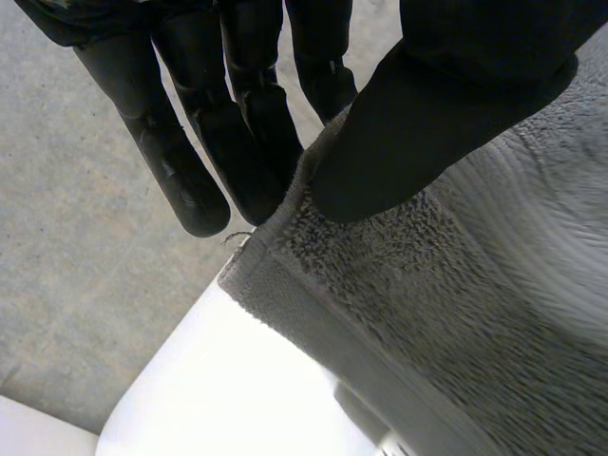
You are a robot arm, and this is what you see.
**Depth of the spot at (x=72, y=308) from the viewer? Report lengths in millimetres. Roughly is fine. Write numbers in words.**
five hundred millimetres

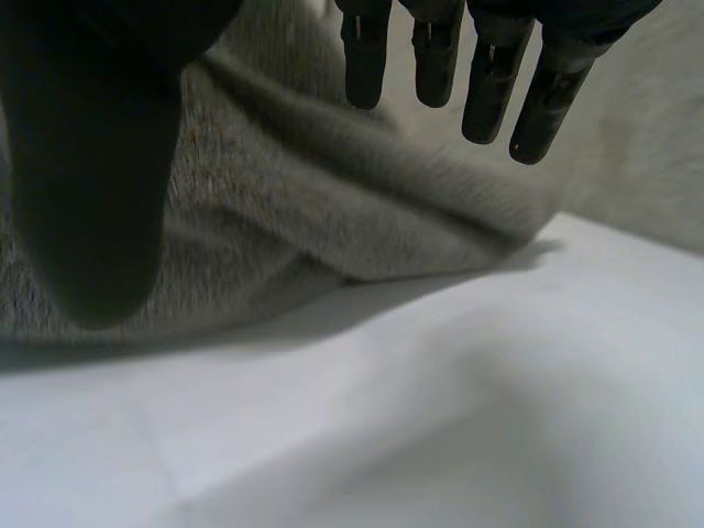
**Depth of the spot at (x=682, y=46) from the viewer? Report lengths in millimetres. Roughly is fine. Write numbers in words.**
four hundred forty-four millimetres

